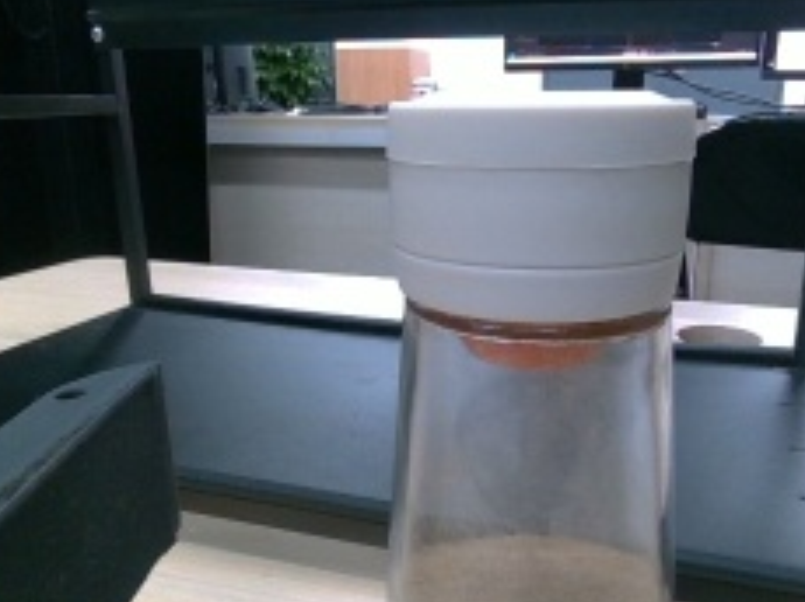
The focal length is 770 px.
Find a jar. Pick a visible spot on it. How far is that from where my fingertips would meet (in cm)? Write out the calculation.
Where the fingertips would meet: pixel (526, 387), depth ≈ 11.2 cm
Jar: pixel (530, 432), depth ≈ 14.1 cm
Forward = object depth - fingertip depth = 14.1 - 11.2 = 2.9 cm
Right of the fingertips ≈ 0.3 cm
Down from the fingertips ≈ 1.0 cm
Straight-line distance = √(forward² + right² + down²) = √(2.9² + 0.3² + 1.0²) = 3.1 cm
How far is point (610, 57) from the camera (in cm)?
184.3
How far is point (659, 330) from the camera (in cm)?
14.5
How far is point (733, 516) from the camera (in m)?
0.242
